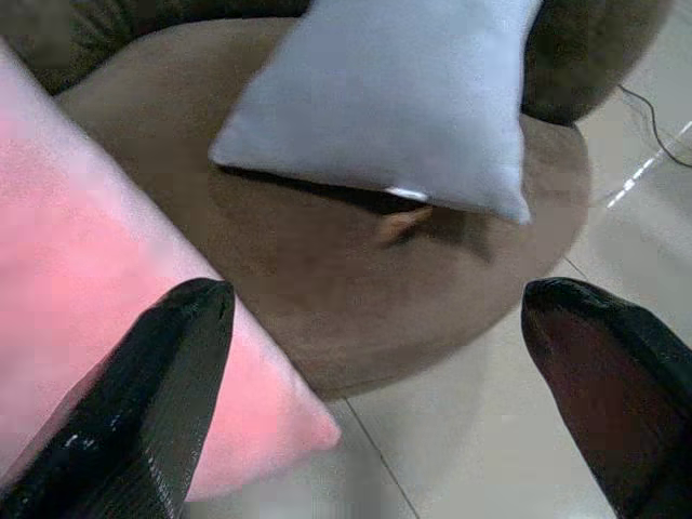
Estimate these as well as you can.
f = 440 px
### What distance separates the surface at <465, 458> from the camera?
~722 mm

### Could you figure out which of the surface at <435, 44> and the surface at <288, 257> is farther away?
the surface at <288, 257>

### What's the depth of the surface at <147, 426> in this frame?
~61 mm

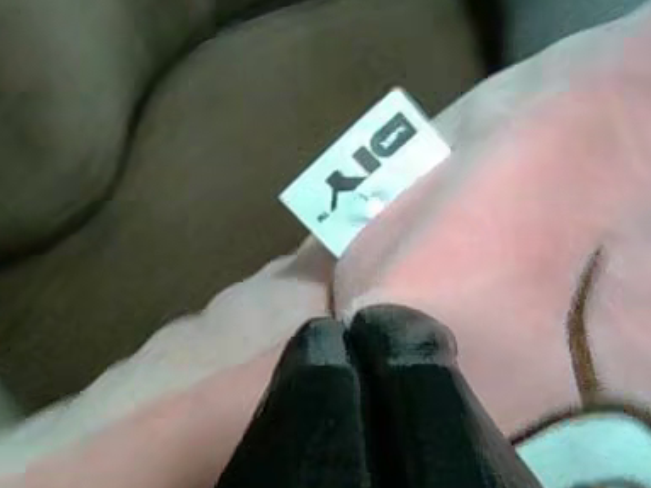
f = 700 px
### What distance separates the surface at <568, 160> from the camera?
~137 mm

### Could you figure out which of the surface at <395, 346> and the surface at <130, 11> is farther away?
the surface at <130, 11>

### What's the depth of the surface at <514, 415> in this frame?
~124 mm

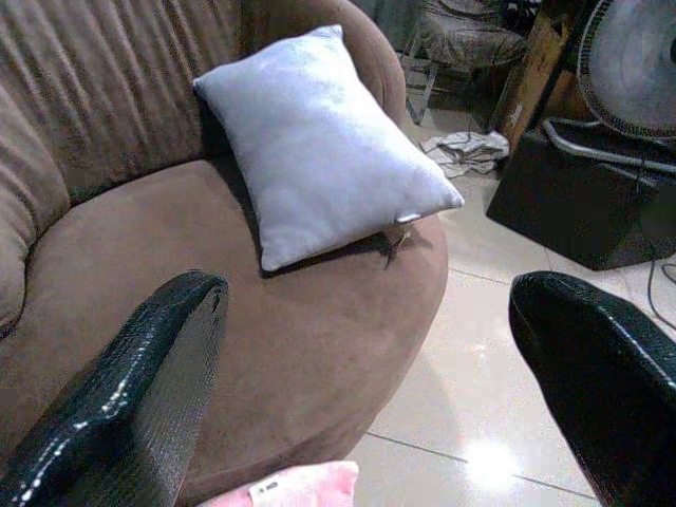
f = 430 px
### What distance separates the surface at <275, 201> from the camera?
~522 mm

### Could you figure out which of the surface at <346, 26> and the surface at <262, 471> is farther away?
the surface at <346, 26>

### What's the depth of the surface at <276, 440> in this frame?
~438 mm

